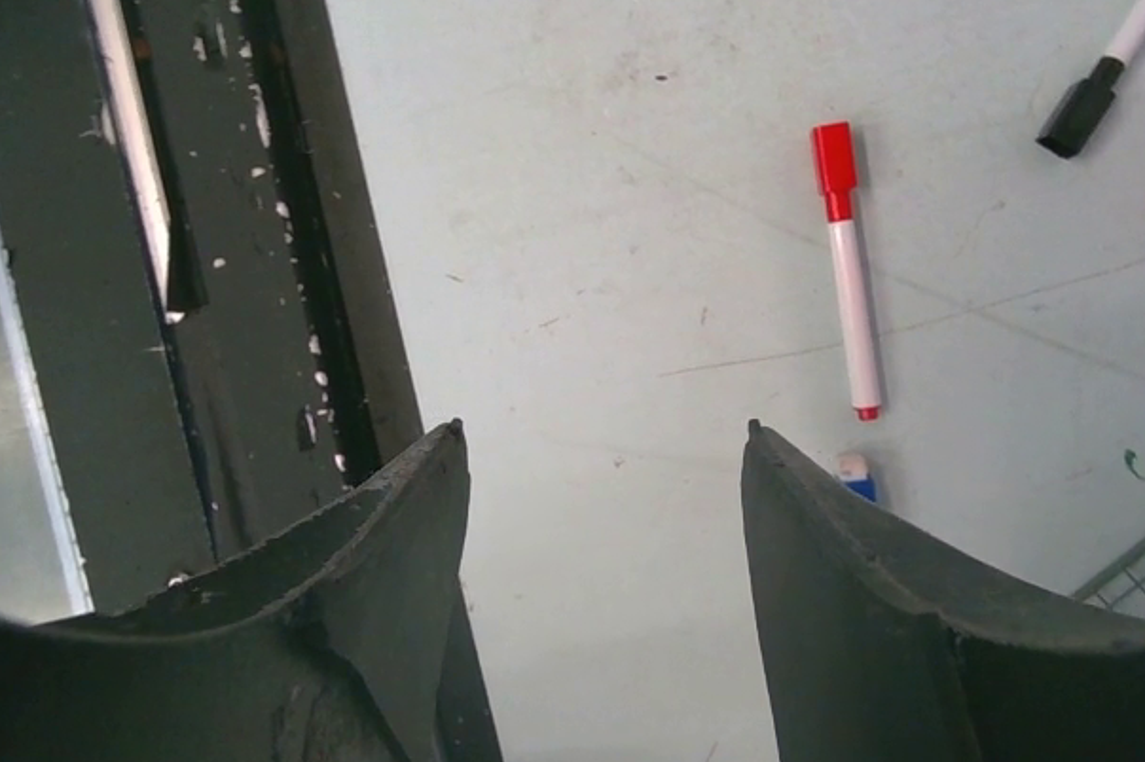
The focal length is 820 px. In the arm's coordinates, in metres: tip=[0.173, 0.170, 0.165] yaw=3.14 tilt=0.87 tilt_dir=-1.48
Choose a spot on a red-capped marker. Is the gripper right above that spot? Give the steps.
Red-capped marker: pixel (831, 137)
Where the gripper would land: (651, 380)
Offset right in the image ≈ 0.063 m
Offset up in the image ≈ 0.086 m
Image right, in the arm's axes = (cos(yaw), sin(yaw)) = (cos(3.14), sin(3.14)) = (-1.000, 0.002)
Image up, in the arm's axes = (-sin(yaw), cos(yaw)) = (-0.002, -1.000)
Move = offset right · image right + offset up · image up = 0.063 · (-1.000, 0.002) + 0.086 · (-0.002, -1.000) = (-0.063, -0.086) m
New position = tip + move = (0.173, 0.170) + (-0.063, -0.086) = (0.110, 0.084) m
Distance to move = √((-0.063)² + (-0.086)²) = 0.107 m
Lined up (within 0.02 m)? 0.107 ≥ 0.02, so no
